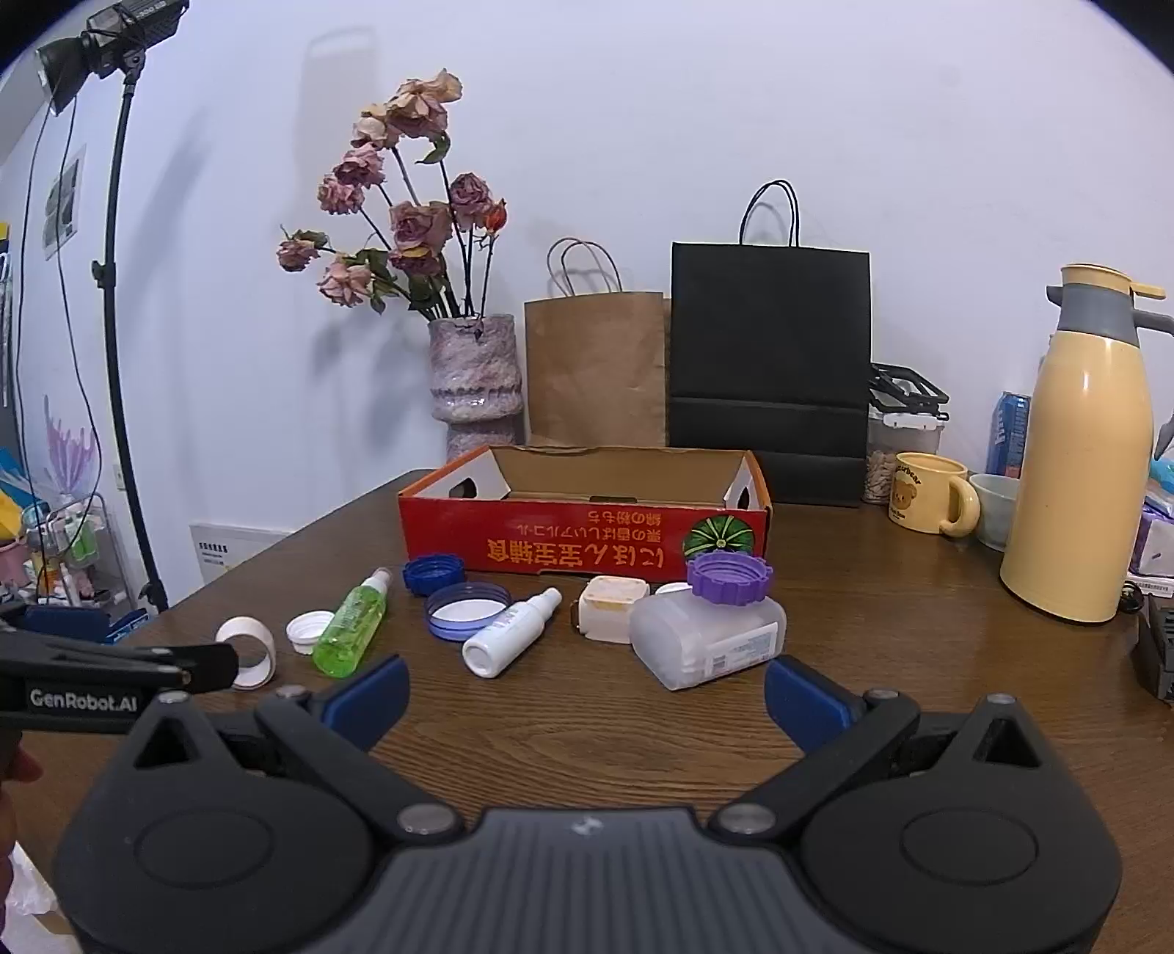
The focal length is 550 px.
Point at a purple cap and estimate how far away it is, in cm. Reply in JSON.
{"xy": [719, 577], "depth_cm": 32.6}
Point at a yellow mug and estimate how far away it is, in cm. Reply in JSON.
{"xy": [927, 481], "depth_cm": 53.8}
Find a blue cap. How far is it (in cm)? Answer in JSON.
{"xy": [425, 574], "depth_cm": 46.5}
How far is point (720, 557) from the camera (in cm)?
35.6
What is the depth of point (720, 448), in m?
0.669
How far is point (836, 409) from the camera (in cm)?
61.4
